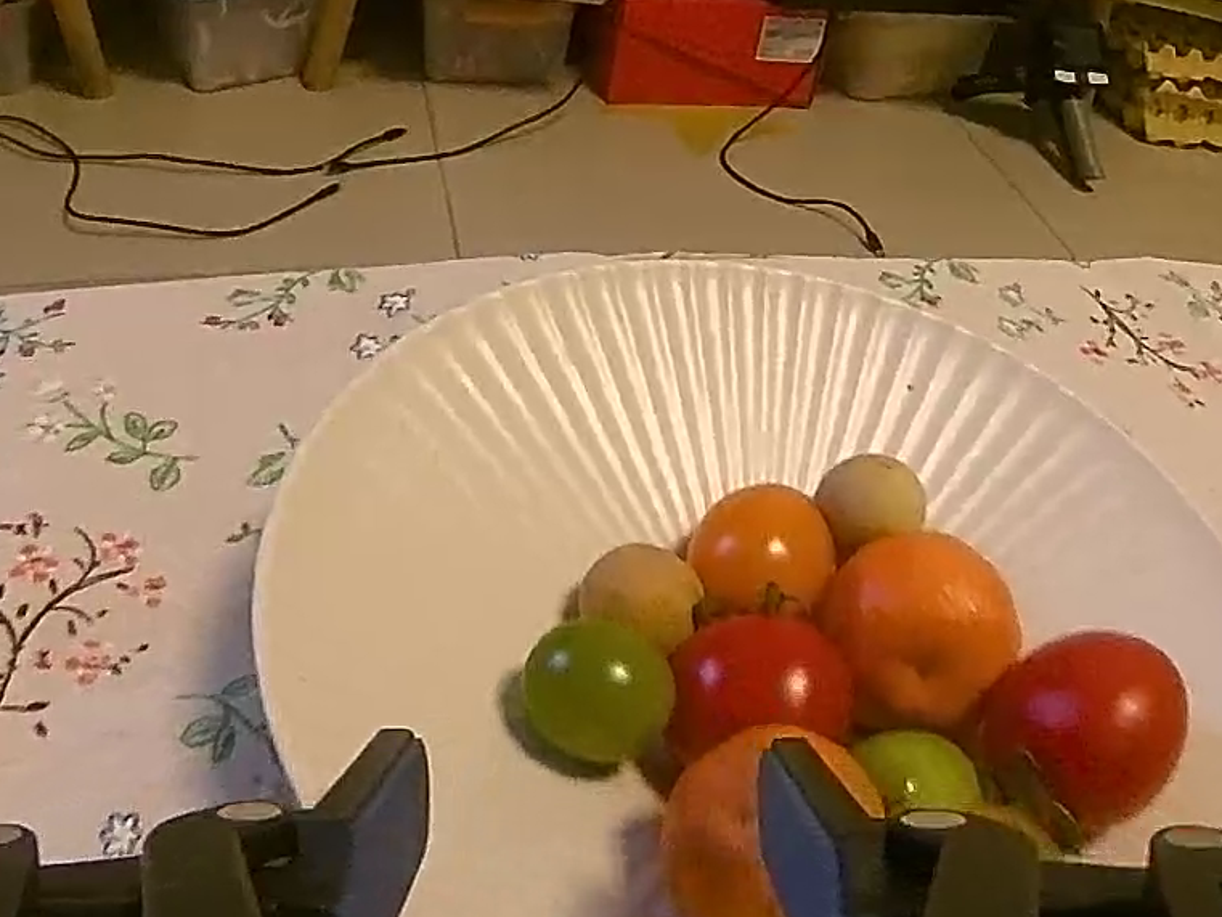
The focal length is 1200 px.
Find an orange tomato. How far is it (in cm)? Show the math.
Pixel: (757, 553)
Edge pixels: (688, 547), (834, 550)
Size in the image = √((834 - 688)² + (550 - 547)²) = 146 px
Actual size ≈ 3.0 cm
Distance from the camera = focal length × actual size / size in the image = 1200 × 3.0 / 146 = 24.7 cm
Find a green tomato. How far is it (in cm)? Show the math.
Pixel: (596, 691)
Edge pixels: (529, 658), (663, 725)
Size in the image = √((663 - 529)² + (725 - 658)²) = 150 px
Actual size ≈ 2.6 cm
Distance from the camera = focal length × actual size / size in the image = 1200 × 2.6 / 150 = 20.8 cm
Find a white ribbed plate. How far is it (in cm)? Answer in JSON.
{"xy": [551, 423], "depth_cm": 26.3}
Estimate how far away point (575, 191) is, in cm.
101.4
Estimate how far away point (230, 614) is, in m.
0.247
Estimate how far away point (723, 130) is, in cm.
113.2
